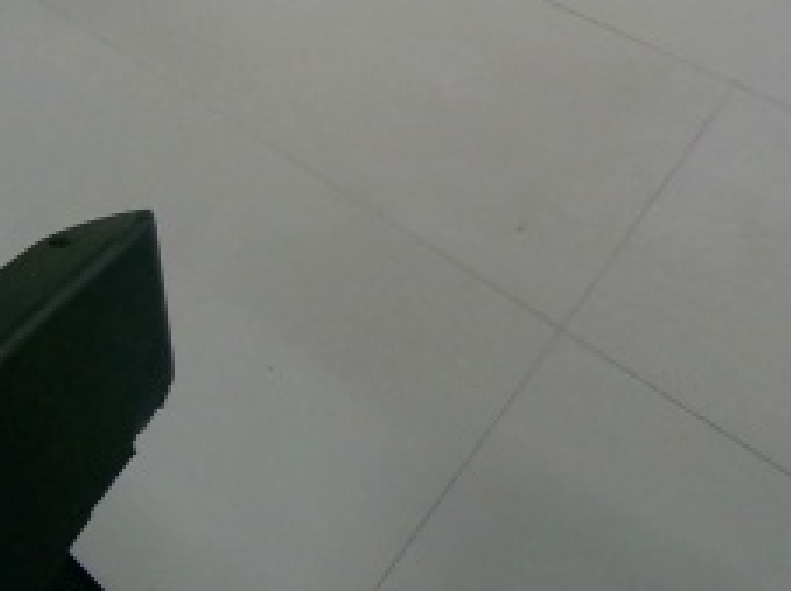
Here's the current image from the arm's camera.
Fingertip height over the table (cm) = 8
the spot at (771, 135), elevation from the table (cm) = 0
